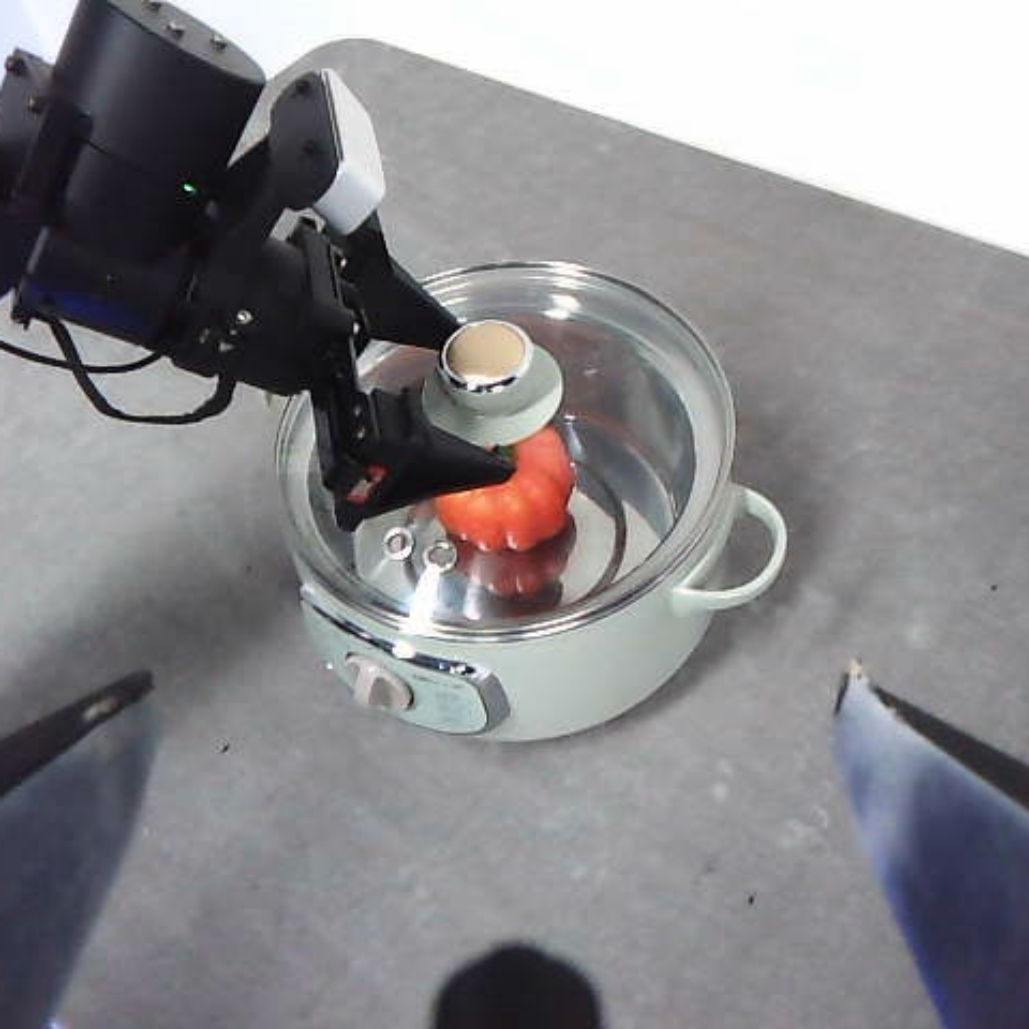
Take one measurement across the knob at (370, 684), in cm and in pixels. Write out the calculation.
Physical span ≈ 3.6 cm
Endpoints: (345, 666), (404, 708)
Span in pixels = sqrt((404 - 345)^2 + (708 - 666)^2) = 72 px
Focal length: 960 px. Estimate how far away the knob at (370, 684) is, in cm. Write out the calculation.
Distance = focal length * physical span / span in pixels = 960 * 3.6 / 72 = 48.0 cm
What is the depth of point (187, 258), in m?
0.351
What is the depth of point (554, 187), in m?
0.830
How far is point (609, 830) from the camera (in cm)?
51.3
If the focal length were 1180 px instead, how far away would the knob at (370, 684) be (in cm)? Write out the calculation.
Distance = focal length * physical span / span in pixels = 1180 * 3.6 / 72 = 59.0 cm
